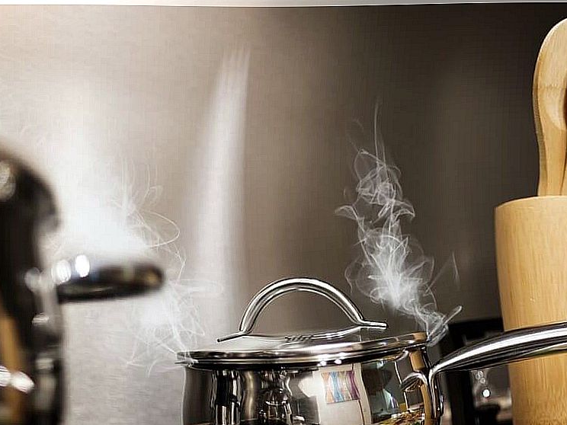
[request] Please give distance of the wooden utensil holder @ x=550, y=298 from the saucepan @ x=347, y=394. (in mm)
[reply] 201 mm
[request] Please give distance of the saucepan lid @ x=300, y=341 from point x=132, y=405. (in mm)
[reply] 274 mm
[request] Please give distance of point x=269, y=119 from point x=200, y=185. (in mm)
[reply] 85 mm
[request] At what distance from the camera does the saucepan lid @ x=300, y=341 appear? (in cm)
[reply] 66.1 cm
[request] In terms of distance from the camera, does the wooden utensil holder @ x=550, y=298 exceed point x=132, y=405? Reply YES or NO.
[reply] NO
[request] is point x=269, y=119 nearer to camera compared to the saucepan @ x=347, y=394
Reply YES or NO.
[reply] NO
